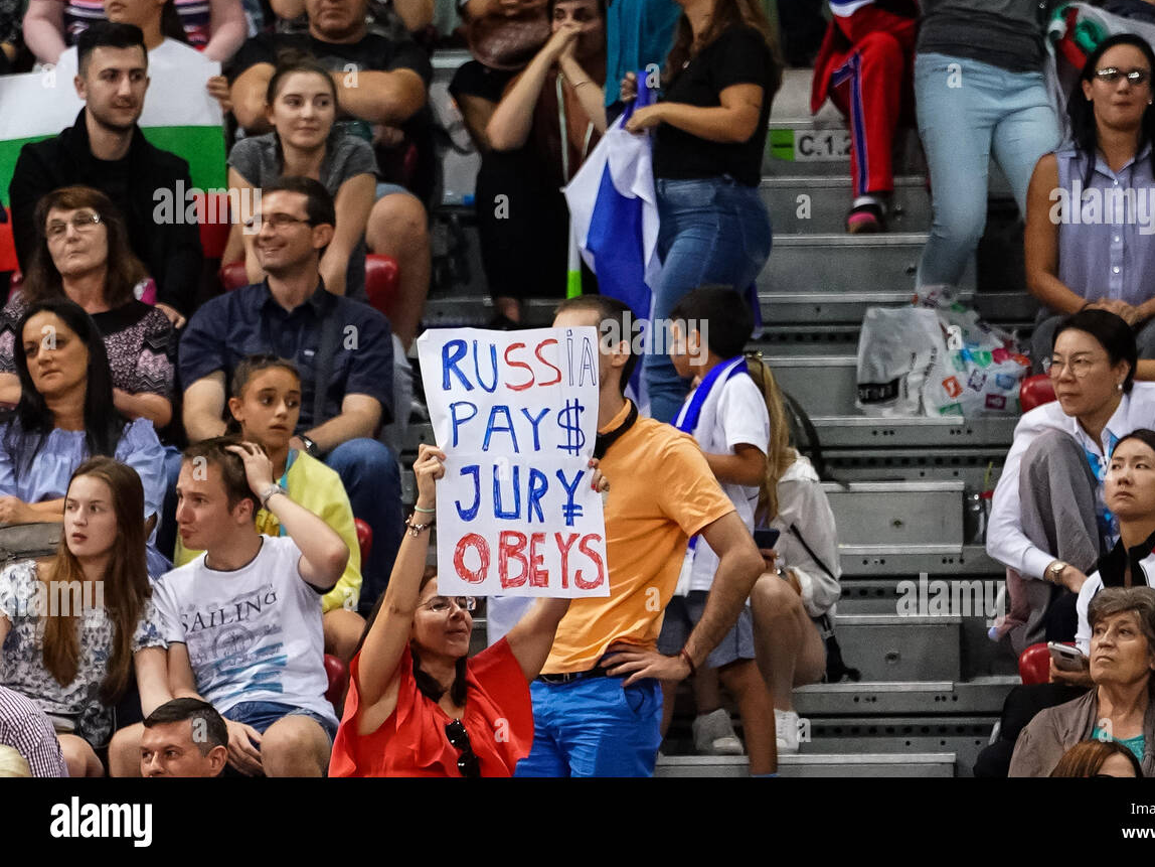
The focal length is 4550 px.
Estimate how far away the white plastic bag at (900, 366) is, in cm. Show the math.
Edges: (906, 305), (906, 415)
True size ≈ 33.0 cm
Size in the image = 415 - 305 = 110 px
Depth = focal length × true size / size in the image = 4550 × 33.0 / 110 = 1365.0 cm
